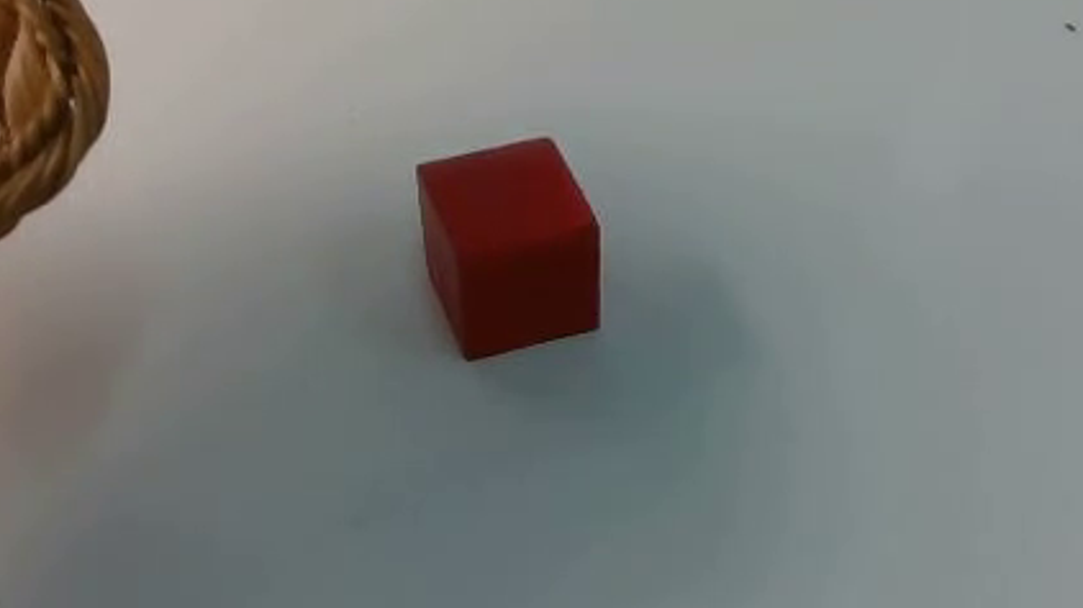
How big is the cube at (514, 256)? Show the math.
Physical span: about 6.7 cm
Edges: (489, 150), (536, 342)
Span in pixels = sqrt((536 - 489)^2 + (342 - 150)^2) = 198 px
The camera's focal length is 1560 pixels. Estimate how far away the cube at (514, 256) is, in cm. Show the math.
Depth = focal length * physical span / span in pixels = 1560 * 6.7 / 198 = 52.8 cm
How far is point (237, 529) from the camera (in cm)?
48.8
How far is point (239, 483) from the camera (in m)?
0.501
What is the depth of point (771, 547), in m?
0.482
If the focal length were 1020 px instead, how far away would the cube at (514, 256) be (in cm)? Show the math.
Depth = focal length * physical span / span in pixels = 1020 * 6.7 / 198 = 34.5 cm
